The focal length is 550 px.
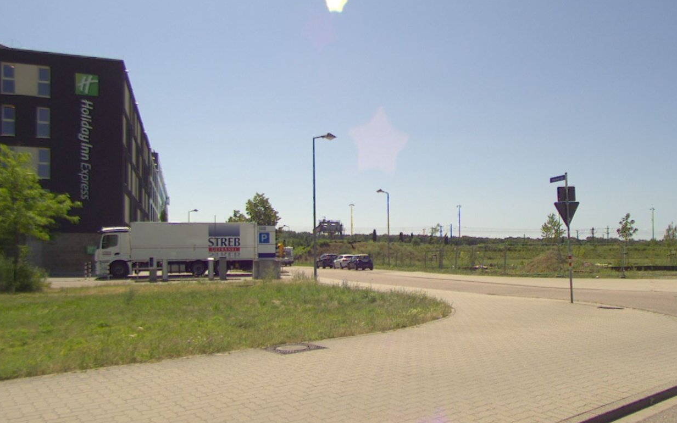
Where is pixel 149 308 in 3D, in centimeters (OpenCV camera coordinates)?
(-481, 240, 1409)

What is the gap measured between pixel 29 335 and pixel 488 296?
44.1 ft

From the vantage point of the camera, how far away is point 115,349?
765 cm

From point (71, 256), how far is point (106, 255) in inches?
446

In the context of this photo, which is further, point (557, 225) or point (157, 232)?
point (557, 225)

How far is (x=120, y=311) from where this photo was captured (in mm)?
13317

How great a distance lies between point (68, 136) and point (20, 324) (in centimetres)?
3593

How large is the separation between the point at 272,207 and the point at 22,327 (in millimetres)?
32856

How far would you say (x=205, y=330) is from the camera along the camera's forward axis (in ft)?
31.2

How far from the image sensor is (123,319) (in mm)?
11634

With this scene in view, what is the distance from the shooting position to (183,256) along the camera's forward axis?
3426 centimetres

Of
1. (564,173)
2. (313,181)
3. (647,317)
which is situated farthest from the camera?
(313,181)

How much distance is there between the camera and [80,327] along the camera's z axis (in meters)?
10.4

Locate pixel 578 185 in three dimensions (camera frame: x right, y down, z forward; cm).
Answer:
(734, -76, 1644)

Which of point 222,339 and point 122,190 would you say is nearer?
point 222,339

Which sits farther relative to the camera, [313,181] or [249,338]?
[313,181]

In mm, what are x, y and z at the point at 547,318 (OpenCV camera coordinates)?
(4474, 2204, 11320)

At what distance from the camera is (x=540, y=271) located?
3317 centimetres

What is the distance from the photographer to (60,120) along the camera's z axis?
43285 mm

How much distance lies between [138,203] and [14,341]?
53.1 m

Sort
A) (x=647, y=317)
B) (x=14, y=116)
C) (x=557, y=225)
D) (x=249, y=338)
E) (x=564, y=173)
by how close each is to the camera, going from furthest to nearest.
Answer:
1. (x=557, y=225)
2. (x=14, y=116)
3. (x=564, y=173)
4. (x=647, y=317)
5. (x=249, y=338)

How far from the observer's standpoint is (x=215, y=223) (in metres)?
30.9

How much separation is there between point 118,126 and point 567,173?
123ft
